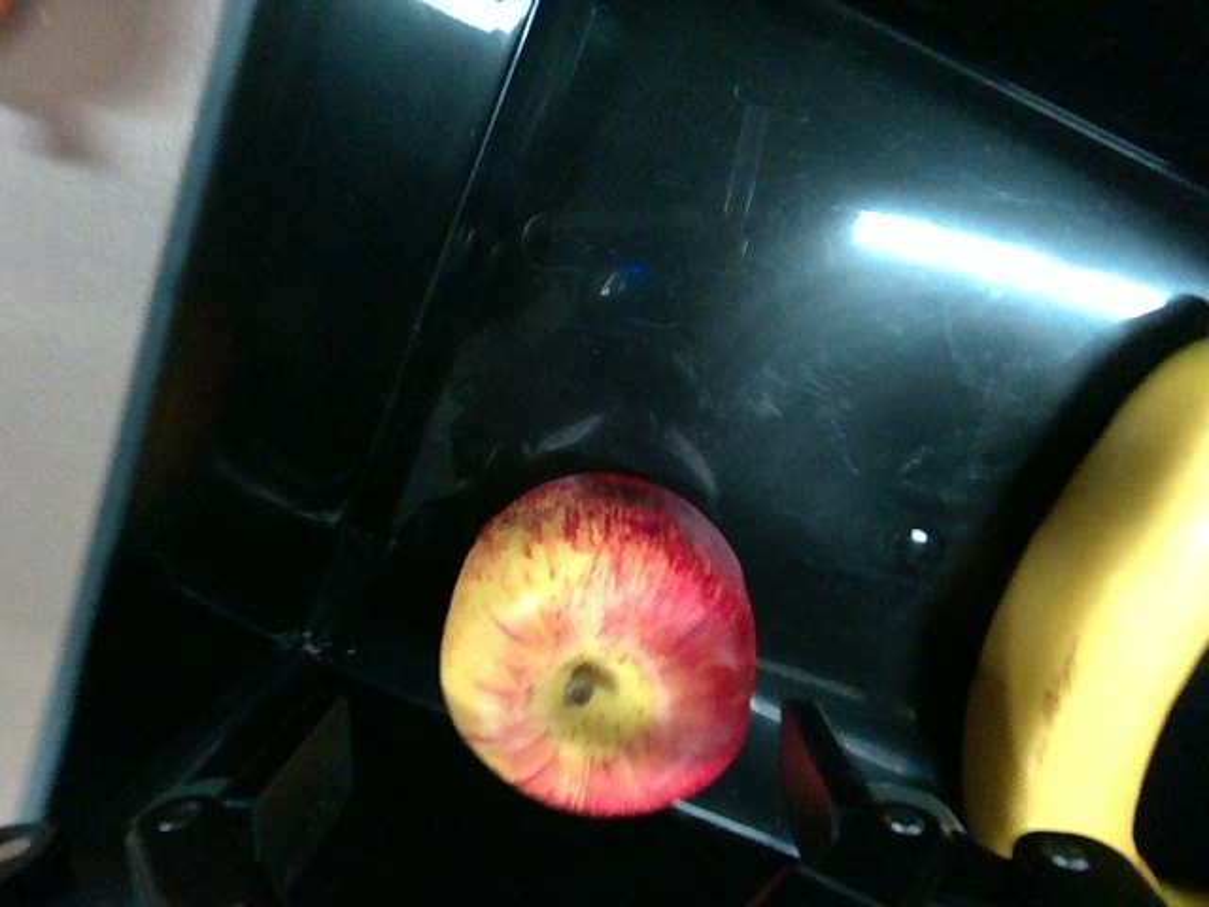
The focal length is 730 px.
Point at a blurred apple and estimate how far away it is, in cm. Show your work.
Position in the image: (597, 643)
Edges: (441, 645), (754, 645)
Size in the image = 754 - 441 = 313 px
Real size ≈ 6.6 cm
Depth = focal length · real size / size in the image = 730 · 6.6 / 313 = 15.4 cm
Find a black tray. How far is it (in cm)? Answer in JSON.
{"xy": [983, 254], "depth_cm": 18.3}
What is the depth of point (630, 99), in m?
0.177
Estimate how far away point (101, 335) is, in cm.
20.3
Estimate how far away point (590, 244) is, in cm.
18.7
